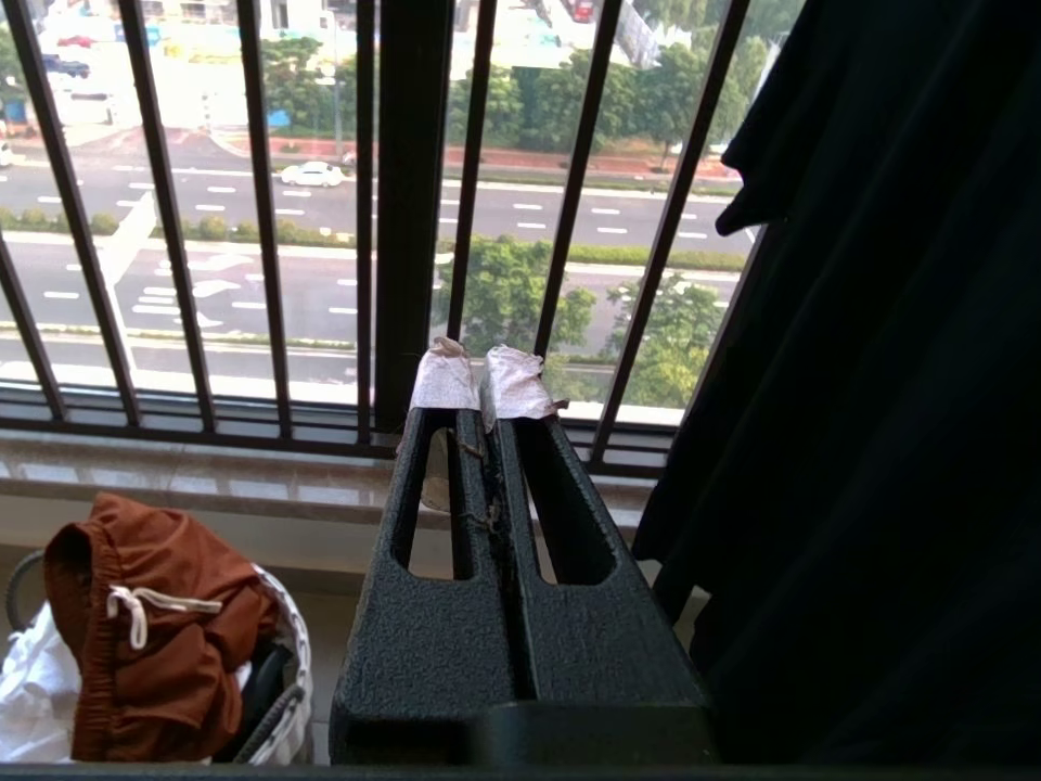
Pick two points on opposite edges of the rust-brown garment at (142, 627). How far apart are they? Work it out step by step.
Real size ≈ 24.7 cm
Edges: (58, 627), (274, 627)
Apparent size = 274 − 58 = 216 px
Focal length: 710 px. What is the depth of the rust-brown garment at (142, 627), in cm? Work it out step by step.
Depth = focal length × real size ÷ apparent size = 710 × 24.7 ÷ 216 = 81.2 cm
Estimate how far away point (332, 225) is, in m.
0.953
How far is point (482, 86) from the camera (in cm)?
78.0
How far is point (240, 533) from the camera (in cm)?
123.0
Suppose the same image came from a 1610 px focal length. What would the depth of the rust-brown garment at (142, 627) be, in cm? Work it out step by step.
Depth = focal length × real size ÷ apparent size = 1610 × 24.7 ÷ 216 = 184.1 cm
